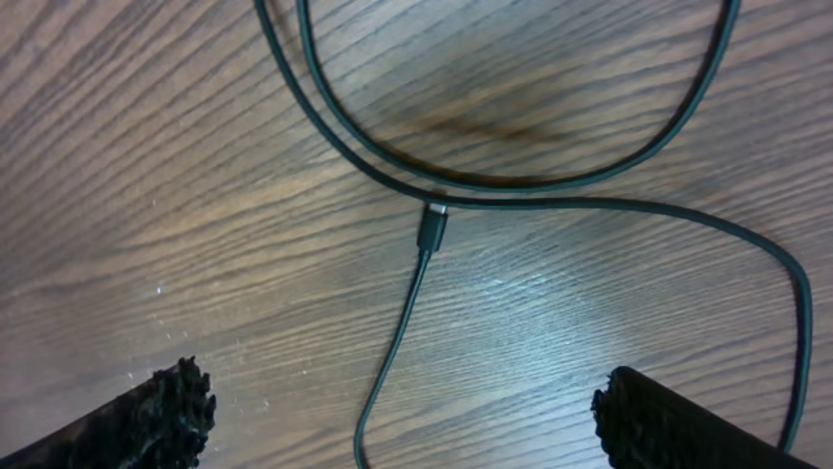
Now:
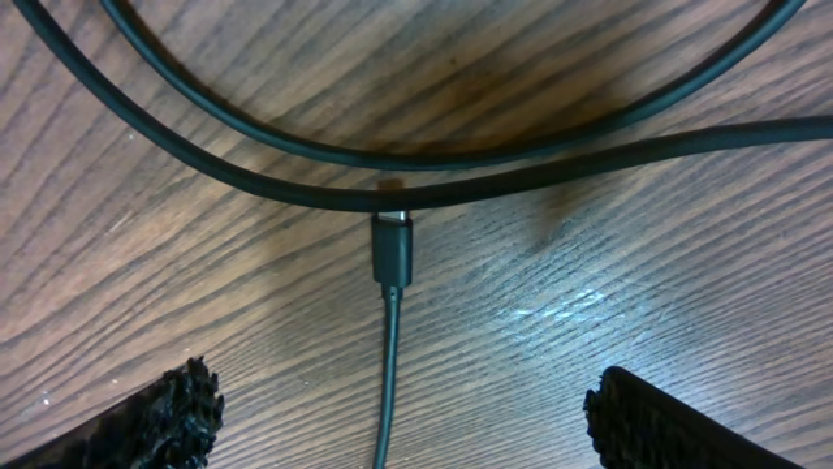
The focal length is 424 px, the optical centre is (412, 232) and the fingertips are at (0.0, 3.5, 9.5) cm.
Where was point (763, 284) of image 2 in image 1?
[632, 288]
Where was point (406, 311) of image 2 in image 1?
[428, 268]
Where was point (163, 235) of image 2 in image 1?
[288, 193]
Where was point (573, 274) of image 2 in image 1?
[531, 263]
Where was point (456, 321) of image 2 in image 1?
[457, 280]
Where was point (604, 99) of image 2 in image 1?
[565, 170]
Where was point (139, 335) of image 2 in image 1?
[247, 254]
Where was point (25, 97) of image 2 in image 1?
[234, 95]
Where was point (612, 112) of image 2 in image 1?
[568, 178]
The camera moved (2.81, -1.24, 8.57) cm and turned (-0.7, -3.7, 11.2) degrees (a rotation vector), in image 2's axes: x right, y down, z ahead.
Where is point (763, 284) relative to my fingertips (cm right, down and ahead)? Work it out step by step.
In image 1: (632, 288)
Lens distortion: small
With the camera's turn undone = (632, 288) rotated by (0.7, 3.7, -11.2) degrees = (674, 237)
Disparity in x = 674 - 763 = -89 px
Pixels from centre = 674 - 412 = 262 px
Depth = (focal length * move right - pixels from centre * move ahead) / disparity = (424 * 2.81 - 262 * 8.57) / (-89) = (1191.44 - 2245.34) / (-89) = -1053.9 / (-89) = 11.8 cm
Right of the camera ~ 9.9 cm
Down from the camera ~ 1.5 cm
Offset = (right, down, depth) - fingertips = (9.9, 1.5, 11.8) - (0.0, 3.5, 9.5) = (9.9, -2.0, 2.3) cm
Would closing now pinch that exact spot? no
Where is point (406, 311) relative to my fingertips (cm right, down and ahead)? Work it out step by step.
In image 1: (428, 268)
Lens distortion: small
With the camera's turn undone = (428, 268) rotated by (0.7, 3.7, -11.2) degrees = (462, 257)
Disparity in x = 462 - 406 = 56 px
Pixels from centre = 462 - 412 = 50 px
Depth = (focal length * move right - pixels from centre * move ahead) / disparity = (424 * 2.81 - 50 * 8.57) / 56 = (1191.44 - 428.5) / 56 = 762.94 / 56 = 13.6 cm
Right of the camera = (x - centre x) * depth / focal length = (406 - 412) * 13.6 / 424 = -0.2 cm
Down from the camera = (y - centre y) * depth / focal length = (311 - 232) * 13.6 / 424 = 2.5 cm
Offset = (right, down, depth) - fingertips = (-0.2, 2.5, 13.6) - (0.0, 3.5, 9.5) = (-0.2, -1.0, 4.1) cm
Would closing now pinch that exact spot? no
